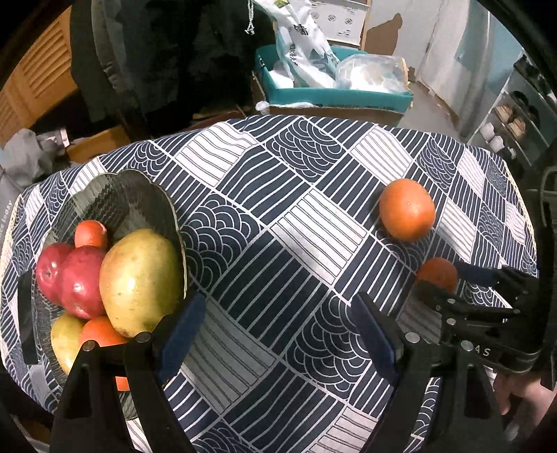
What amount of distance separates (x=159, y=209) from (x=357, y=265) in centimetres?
18.6

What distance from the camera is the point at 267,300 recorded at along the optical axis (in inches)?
6.07

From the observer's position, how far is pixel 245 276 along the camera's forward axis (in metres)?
0.16

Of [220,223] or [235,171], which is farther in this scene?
[235,171]

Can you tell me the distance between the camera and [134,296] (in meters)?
0.11

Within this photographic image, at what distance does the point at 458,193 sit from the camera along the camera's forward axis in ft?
0.77

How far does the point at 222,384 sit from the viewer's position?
0.419 ft

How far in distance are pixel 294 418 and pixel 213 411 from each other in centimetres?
6.4

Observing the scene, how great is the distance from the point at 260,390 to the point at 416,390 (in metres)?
0.12

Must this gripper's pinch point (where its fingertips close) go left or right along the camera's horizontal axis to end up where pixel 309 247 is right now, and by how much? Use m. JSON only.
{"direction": "right", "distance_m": 0.028}

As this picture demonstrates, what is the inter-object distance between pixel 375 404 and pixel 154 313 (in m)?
0.19

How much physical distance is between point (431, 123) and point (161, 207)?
145.4cm

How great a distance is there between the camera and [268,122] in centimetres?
23.2

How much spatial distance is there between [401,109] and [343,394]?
56.2 cm

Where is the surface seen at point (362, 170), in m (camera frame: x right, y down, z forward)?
(0.101, -0.076, 0.230)

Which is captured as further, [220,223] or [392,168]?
[392,168]

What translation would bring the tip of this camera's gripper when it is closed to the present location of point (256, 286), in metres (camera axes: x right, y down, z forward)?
(-0.015, 0.004, 0.025)

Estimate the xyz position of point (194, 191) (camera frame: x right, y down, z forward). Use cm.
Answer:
(-8.4, -4.4, 20.3)

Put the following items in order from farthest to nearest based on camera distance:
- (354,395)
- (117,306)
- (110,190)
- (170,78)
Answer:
(170,78)
(110,190)
(354,395)
(117,306)

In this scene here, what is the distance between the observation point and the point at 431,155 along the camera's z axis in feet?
0.80

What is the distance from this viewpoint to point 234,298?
0.15 m

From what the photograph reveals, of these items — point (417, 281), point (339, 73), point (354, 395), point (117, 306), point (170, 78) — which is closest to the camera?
point (117, 306)

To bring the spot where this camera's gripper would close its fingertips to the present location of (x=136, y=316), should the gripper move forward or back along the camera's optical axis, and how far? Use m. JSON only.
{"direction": "back", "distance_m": 0.020}

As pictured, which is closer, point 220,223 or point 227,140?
point 220,223

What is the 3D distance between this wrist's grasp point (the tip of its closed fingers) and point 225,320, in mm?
51

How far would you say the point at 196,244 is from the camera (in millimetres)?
181

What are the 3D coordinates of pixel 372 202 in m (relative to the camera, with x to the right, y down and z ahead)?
(0.104, -0.035, 0.216)
